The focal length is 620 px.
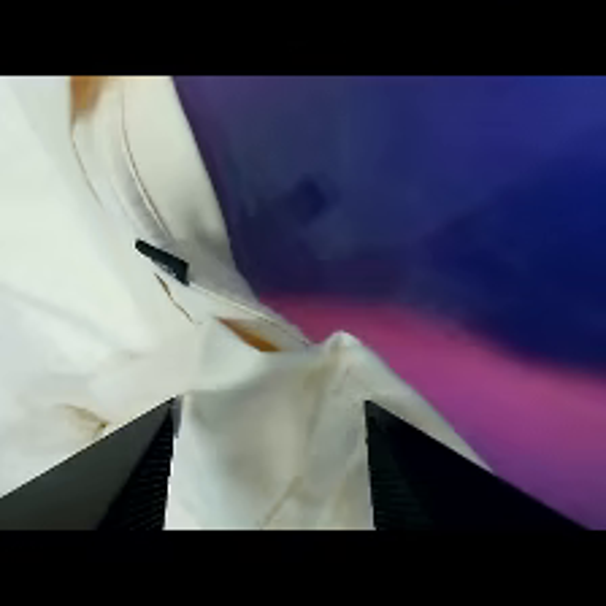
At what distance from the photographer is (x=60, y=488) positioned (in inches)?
4.47

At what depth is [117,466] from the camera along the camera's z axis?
12.5 cm

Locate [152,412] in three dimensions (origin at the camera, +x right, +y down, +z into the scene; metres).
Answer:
(-0.028, 0.019, 0.157)

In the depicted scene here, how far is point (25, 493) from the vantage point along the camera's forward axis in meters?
0.112

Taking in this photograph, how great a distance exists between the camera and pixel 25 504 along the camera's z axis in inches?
4.22

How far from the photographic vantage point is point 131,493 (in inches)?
5.09

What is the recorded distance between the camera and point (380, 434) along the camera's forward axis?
151mm

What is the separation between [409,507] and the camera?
133mm

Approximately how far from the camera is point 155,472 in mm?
147

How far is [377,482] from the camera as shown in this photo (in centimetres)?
15.5

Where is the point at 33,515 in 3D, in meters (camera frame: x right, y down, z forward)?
(-0.038, 0.030, 0.103)
